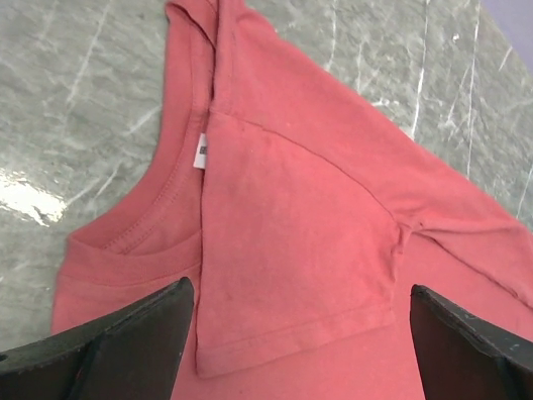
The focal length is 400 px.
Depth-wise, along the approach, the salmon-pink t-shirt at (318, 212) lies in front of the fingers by 15 centimeters.
